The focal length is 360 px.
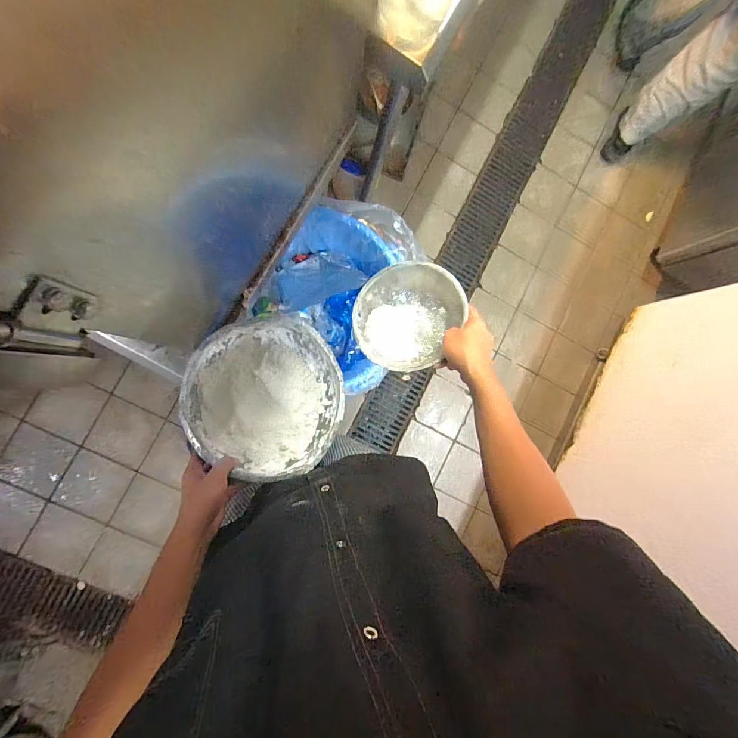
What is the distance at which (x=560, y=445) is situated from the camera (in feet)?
4.984

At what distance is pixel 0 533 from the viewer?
125.4 centimetres

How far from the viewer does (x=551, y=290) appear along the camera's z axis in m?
1.578

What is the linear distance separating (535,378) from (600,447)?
359 mm

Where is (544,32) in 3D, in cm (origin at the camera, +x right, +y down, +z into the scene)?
(76.7, -147.0, 157.8)

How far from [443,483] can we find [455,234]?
103.3 centimetres

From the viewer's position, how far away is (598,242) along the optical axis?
1607 millimetres

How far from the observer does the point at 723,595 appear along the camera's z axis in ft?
3.531

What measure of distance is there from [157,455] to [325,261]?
965mm

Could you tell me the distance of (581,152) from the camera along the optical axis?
5.289 feet

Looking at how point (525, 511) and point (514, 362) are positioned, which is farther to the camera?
point (514, 362)

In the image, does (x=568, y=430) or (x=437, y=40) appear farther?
(x=568, y=430)

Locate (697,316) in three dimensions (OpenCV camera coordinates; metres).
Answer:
(1.170, -0.186, 1.287)

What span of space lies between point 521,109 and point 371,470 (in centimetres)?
191.4

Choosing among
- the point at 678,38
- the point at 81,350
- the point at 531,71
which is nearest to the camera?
the point at 81,350

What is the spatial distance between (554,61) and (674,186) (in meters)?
0.797

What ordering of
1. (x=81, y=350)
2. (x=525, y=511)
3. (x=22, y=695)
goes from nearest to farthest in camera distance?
1. (x=81, y=350)
2. (x=525, y=511)
3. (x=22, y=695)

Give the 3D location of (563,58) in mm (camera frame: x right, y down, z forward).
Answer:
(896, -1428, 1663)

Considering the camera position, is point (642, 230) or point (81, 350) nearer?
point (81, 350)

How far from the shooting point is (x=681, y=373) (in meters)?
1.204

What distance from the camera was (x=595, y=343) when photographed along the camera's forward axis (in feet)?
5.384

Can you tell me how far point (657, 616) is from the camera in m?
0.314

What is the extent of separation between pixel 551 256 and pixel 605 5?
1.149m
